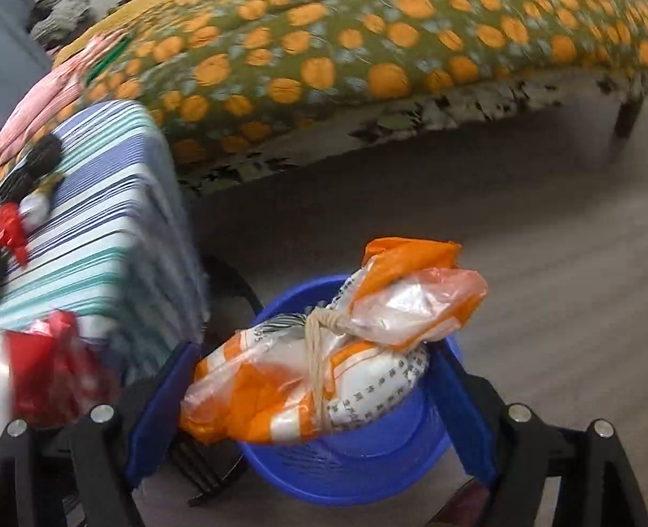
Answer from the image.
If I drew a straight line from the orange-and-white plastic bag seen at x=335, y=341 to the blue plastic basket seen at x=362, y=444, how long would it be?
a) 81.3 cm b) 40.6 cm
b
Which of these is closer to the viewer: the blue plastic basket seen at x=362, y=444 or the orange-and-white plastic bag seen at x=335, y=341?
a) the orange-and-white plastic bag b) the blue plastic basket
a
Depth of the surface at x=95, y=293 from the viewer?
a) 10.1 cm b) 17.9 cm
b
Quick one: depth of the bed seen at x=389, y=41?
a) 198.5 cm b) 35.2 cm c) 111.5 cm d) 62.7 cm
b
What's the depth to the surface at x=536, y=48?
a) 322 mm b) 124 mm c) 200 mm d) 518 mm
a
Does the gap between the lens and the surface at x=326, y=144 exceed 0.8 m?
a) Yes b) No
b
